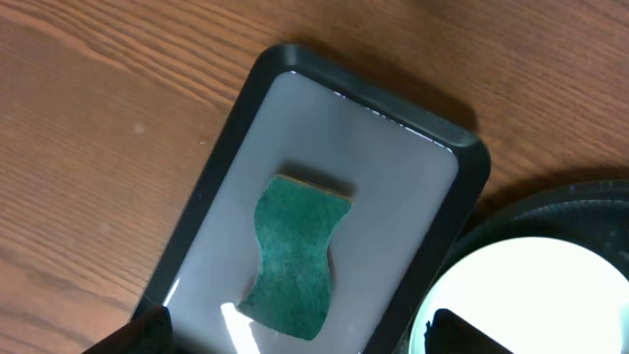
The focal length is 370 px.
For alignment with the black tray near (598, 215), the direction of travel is right.
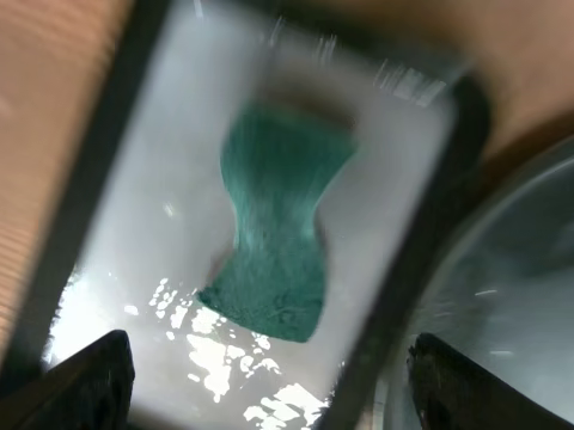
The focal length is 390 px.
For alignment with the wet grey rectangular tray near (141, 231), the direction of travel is left.
